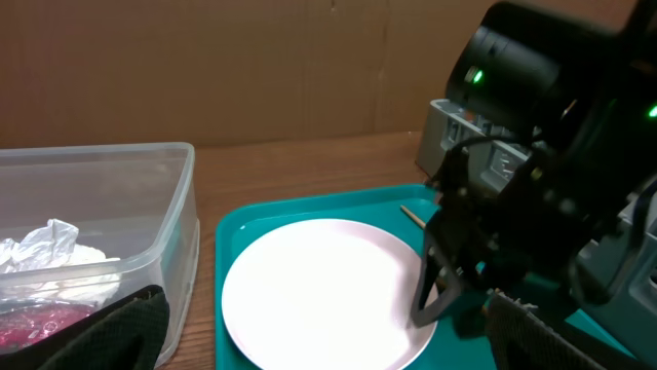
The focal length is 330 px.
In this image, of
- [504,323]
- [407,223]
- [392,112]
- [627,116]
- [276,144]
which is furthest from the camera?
[392,112]

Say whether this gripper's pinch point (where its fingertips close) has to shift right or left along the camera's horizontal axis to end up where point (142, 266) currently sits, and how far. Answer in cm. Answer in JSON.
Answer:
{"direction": "left", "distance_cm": 11.1}

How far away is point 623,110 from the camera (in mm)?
154

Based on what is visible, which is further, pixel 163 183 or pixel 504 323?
pixel 163 183

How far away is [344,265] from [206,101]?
1.249 ft

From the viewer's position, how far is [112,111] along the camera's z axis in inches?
20.66

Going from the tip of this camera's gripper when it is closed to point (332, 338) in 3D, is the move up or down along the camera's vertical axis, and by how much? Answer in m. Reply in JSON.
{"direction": "down", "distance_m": 0.088}

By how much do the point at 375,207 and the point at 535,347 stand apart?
1.201 feet

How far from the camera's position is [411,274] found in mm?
320

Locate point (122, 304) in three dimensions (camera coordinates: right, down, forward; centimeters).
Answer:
(-4.8, 2.8, 7.7)

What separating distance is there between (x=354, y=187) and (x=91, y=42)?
17.03 inches

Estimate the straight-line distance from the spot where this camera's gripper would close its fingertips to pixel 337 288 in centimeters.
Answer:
22.6

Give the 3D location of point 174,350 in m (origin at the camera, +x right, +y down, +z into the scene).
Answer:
(-0.122, 0.129, 0.259)

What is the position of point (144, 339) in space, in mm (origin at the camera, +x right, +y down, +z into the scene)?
(-47, 39, 83)

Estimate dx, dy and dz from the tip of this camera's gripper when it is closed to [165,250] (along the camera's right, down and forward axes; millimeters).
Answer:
(-105, 8, 120)

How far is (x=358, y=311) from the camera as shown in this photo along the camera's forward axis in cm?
29.0

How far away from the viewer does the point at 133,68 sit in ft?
1.654

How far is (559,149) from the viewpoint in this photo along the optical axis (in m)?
0.179

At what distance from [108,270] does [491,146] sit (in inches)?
15.46

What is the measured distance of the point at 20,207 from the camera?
0.337 m

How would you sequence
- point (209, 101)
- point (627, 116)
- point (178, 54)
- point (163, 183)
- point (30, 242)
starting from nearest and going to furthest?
1. point (627, 116)
2. point (30, 242)
3. point (163, 183)
4. point (178, 54)
5. point (209, 101)

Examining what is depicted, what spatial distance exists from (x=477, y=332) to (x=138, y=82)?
0.559 m

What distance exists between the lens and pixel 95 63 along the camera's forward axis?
48.7cm

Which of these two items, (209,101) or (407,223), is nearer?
(407,223)

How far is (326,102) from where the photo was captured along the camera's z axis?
610 millimetres

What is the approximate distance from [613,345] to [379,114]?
1.592ft

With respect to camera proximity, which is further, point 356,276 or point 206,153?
point 206,153
